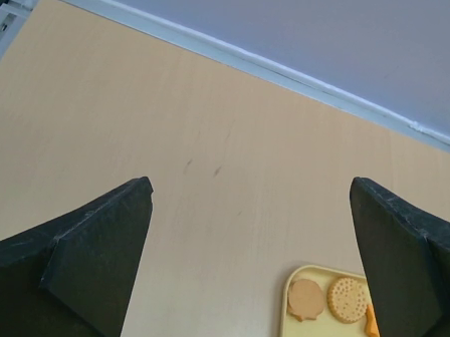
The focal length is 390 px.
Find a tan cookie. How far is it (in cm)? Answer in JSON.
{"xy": [349, 299], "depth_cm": 43.4}
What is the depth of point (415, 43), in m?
0.518
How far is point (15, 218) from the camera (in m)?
0.351
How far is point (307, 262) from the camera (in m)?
0.448
